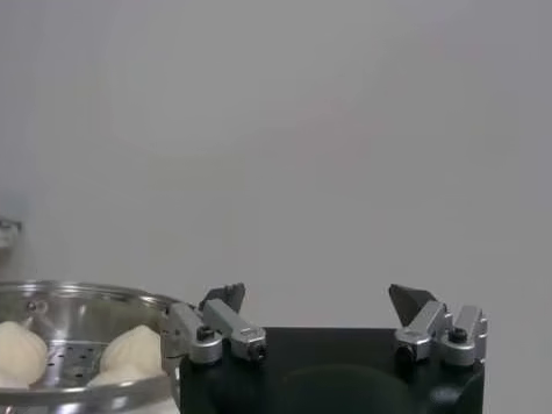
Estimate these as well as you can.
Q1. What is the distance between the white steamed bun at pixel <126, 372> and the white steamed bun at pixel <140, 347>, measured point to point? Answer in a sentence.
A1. Taking depth into account, the white steamed bun at pixel <126, 372> and the white steamed bun at pixel <140, 347> are 29 mm apart.

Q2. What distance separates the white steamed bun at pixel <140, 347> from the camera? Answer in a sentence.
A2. Measured from the camera, the white steamed bun at pixel <140, 347> is 414 mm away.

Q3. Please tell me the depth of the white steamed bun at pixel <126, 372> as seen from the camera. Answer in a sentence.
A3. The range from the camera to the white steamed bun at pixel <126, 372> is 392 mm.

